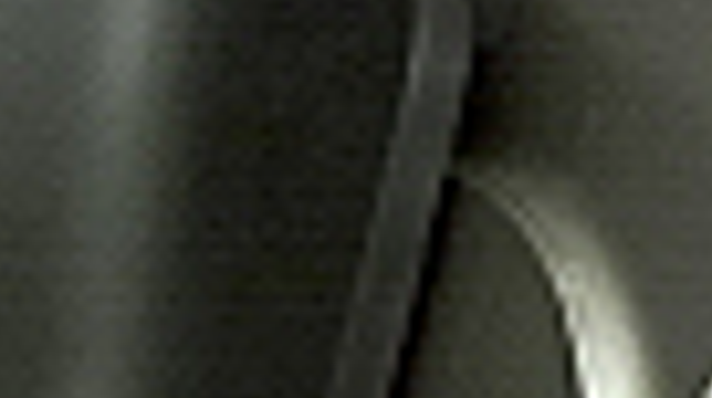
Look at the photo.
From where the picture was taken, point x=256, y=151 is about 15.5 cm away.
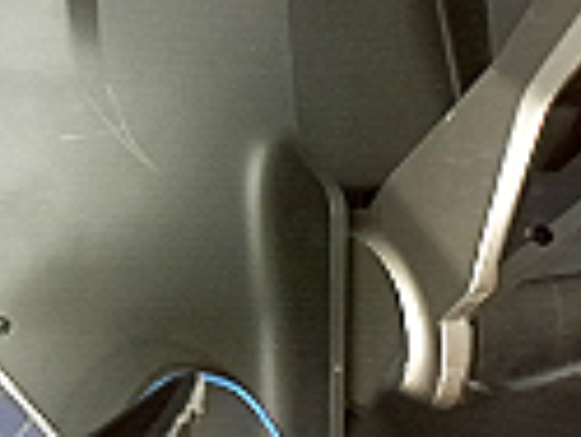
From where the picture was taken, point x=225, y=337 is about 24.4 cm away.
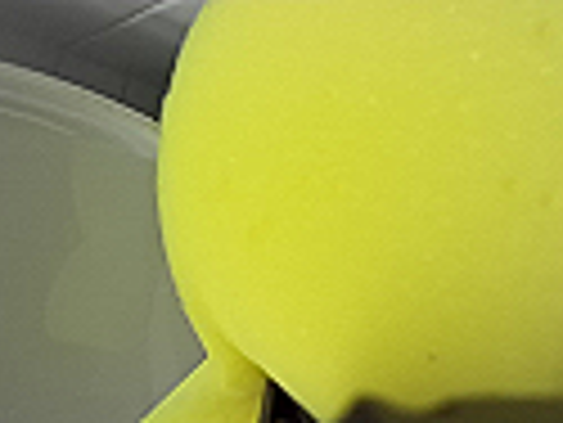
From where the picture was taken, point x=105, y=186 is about 24.6 cm away.
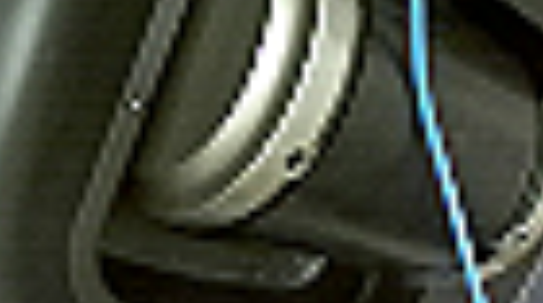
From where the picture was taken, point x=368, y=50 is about 22.1 cm away.
